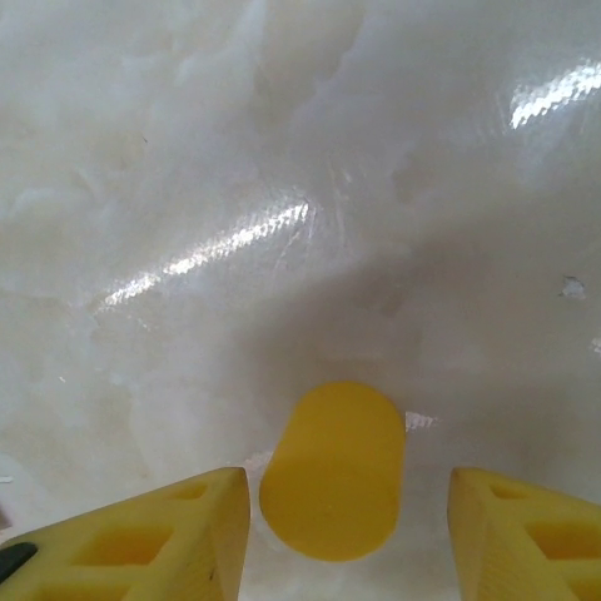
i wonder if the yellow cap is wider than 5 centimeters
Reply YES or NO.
NO
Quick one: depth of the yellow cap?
approx. 8.4 centimeters
